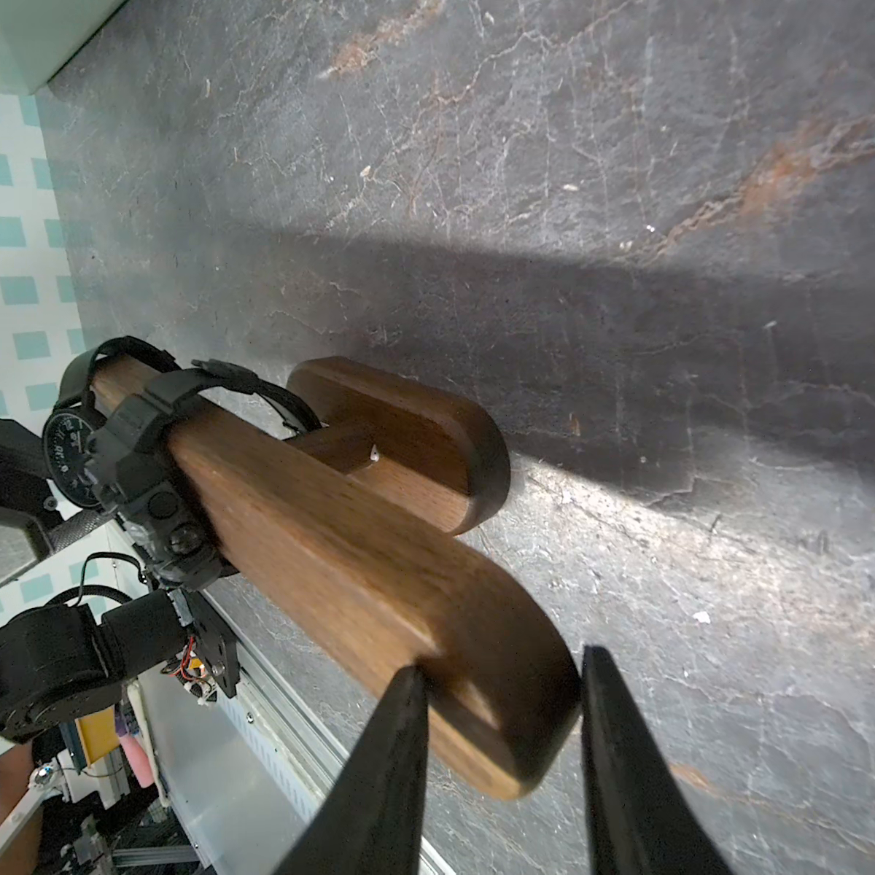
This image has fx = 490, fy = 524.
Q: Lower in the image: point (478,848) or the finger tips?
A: point (478,848)
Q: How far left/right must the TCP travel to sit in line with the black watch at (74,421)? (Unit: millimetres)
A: 172 millimetres left
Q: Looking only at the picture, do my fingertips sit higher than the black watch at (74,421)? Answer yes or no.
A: no
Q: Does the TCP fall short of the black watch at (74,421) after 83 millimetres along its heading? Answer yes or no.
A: yes
